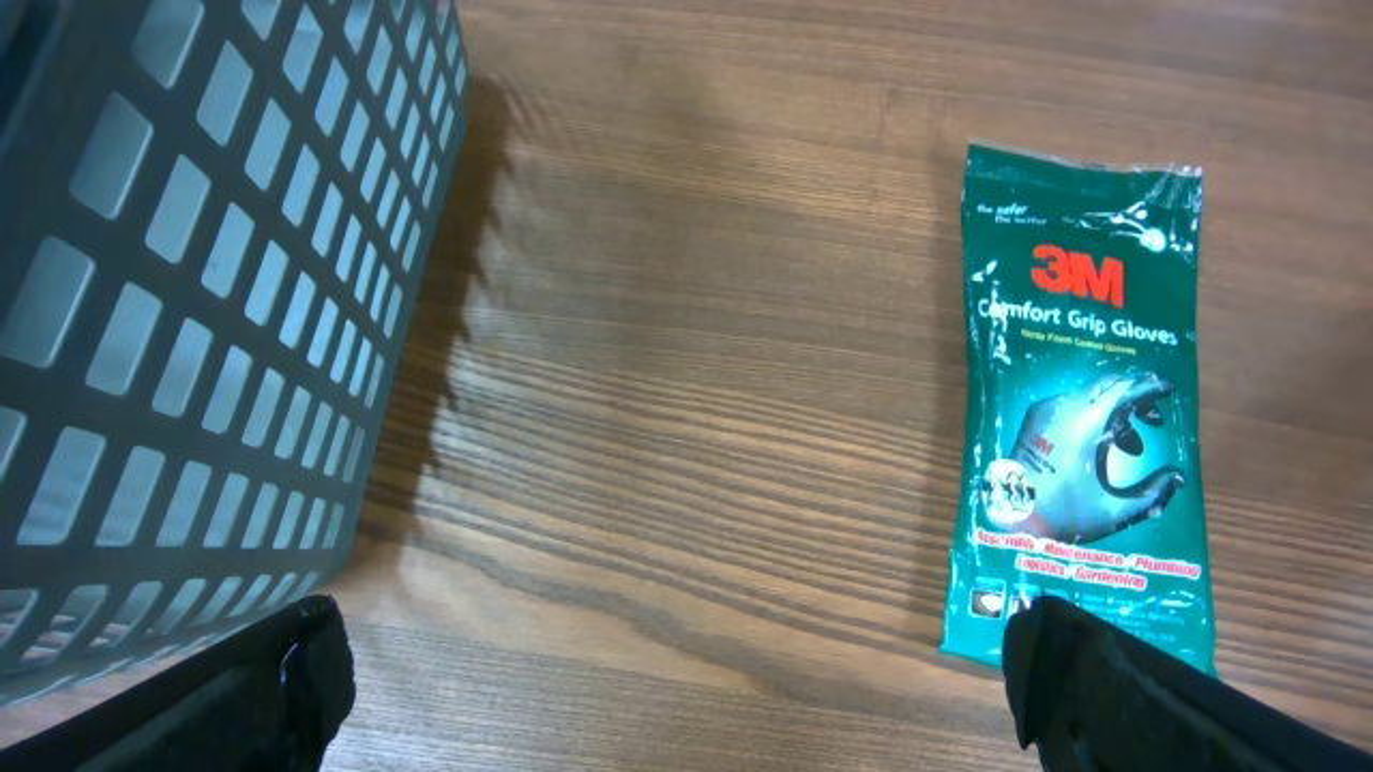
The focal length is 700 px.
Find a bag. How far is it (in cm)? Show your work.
Position in the image: (1080, 528)
Endpoints: (969, 403), (1196, 414)
Apparent size = √((1196 − 969)² + (414 − 403)²) = 227 px
Real size ≈ 12.3 cm
Distance from the camera = focal length × real size ÷ apparent size = 700 × 12.3 ÷ 227 = 37.9 cm
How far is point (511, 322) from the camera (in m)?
0.40
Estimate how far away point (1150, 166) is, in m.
0.43
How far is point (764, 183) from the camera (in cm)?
42.3
